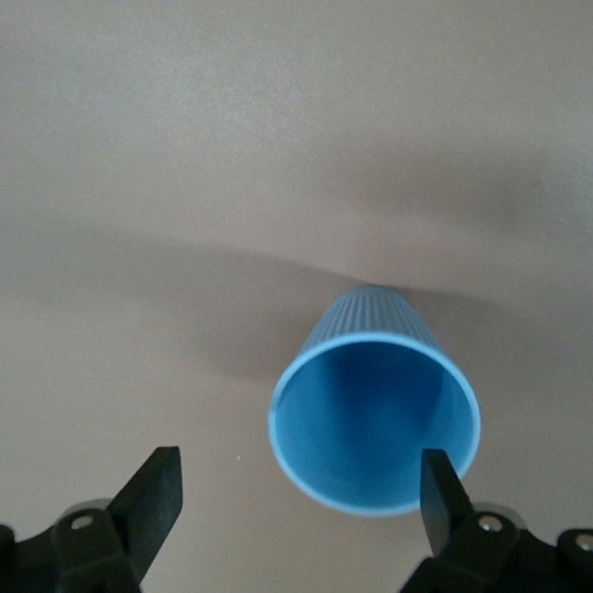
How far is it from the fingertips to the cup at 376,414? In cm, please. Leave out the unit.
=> 11
